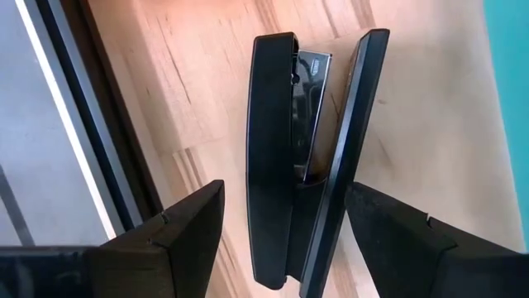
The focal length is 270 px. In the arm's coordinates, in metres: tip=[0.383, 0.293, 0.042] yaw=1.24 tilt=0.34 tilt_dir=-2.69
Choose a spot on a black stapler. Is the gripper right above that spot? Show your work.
Black stapler: at (288, 157)
Going straight down, the gripper lands at: (291, 197)
Error right in the picture ≈ -0.001 m
Error up in the picture ≈ 0.016 m
Picture right, in the arm's axes = (cos(yaw), sin(yaw)) = (cos(1.24), sin(1.24)) = (0.325, 0.946)
Picture up, in the arm's axes = (-sin(yaw), cos(yaw)) = (-0.946, 0.325)
Move = error right × picture right + error up × picture up = -0.001 × (0.325, 0.946) + 0.016 × (-0.946, 0.325) = (-0.015, 0.004) m
Goal = tip + move = (0.383, 0.293) + (-0.015, 0.004) = (0.368, 0.297) m
Distance to move = √((-0.015)² + 0.004²) = 0.016 m
Lined up (within 0.02 m)? 0.016 < 0.02, so yes
